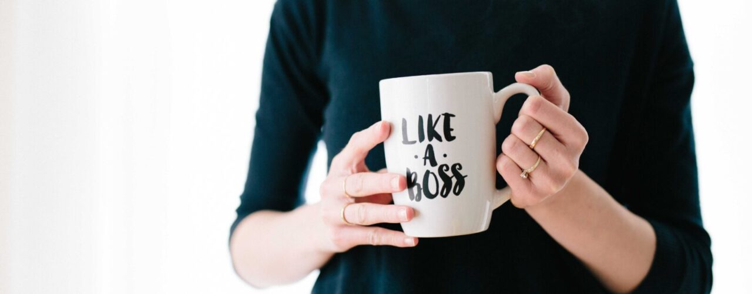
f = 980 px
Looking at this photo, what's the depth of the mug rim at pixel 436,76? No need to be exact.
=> 79 centimetres
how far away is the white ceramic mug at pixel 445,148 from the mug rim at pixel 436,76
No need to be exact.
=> 6 centimetres
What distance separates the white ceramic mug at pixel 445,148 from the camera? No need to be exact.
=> 80 centimetres
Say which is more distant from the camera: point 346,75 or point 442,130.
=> point 346,75
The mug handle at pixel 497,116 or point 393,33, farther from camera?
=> point 393,33
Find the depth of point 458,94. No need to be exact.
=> 79 centimetres
